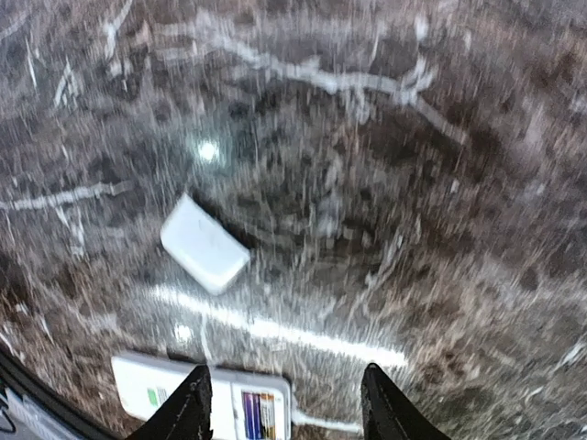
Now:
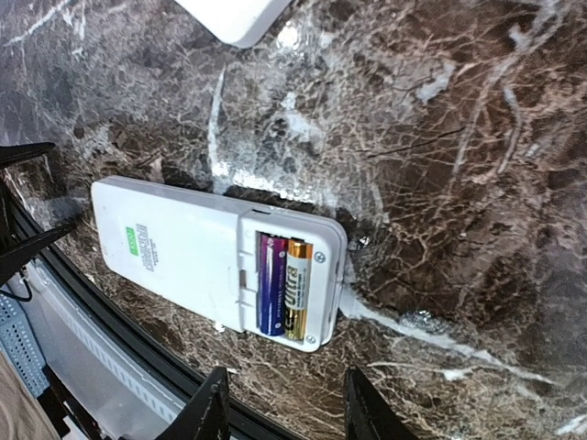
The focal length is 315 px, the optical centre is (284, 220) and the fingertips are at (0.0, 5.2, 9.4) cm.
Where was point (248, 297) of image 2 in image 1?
[239, 423]
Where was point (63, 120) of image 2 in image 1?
[65, 297]
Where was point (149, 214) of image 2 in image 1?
[166, 382]
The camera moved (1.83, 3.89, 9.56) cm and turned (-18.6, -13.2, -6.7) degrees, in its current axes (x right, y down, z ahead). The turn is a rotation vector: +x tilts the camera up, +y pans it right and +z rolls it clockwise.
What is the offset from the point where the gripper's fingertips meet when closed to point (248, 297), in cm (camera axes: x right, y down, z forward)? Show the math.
In image 1: (239, 423)
Lens distortion: too large to triangulate
Depth by eye ~ 12.1 cm
Right of the camera = (x - centre x) * depth / focal length = (248 - 284) * 12.1 / 315 = -1.4 cm
Down from the camera = (y - centre y) * depth / focal length = (297 - 220) * 12.1 / 315 = 3.0 cm
Offset = (right, down, depth) - fingertips = (-1.4, 3.0, 12.1) - (0.0, 5.2, 9.4) = (-1.4, -2.2, 2.7) cm
Between the fingers? no
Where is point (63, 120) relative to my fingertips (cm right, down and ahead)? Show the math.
In image 1: (65, 297)
Lens distortion: significant, but it mostly cancels in the depth
With the camera's turn undone = (65, 297) rotated by (18.6, 13.2, 6.7) degrees = (161, 171)
Disparity in x = 161 - 63 = 98 px
Pixels from centre = 161 - 284 = -123 px
Depth = (focal length * move right - pixels from centre * move ahead) / disparity = (315 * 1.83 - (-123) * 9.56) / 98 = (576.45 - (-1175.88)) / 98 = 1752.33 / 98 = 17.9 cm
Right of the camera ~ -15.8 cm
Down from the camera ~ -7.2 cm
Offset = (right, down, depth) - fingertips = (-15.8, -7.2, 17.9) - (0.0, 5.2, 9.4) = (-15.8, -12.4, 8.5) cm
Between the fingers? no
